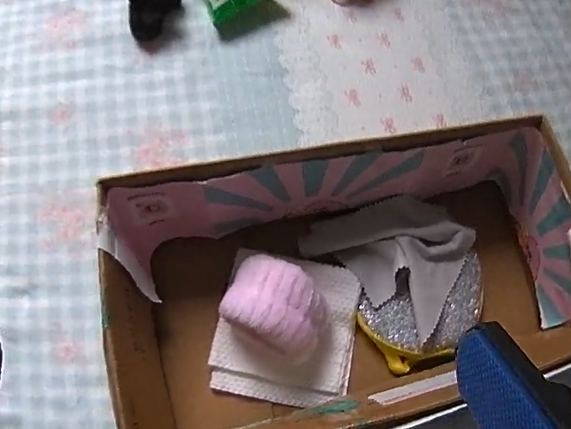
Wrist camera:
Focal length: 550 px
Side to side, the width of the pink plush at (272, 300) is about 6.6 centimetres.
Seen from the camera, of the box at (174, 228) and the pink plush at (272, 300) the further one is the box.
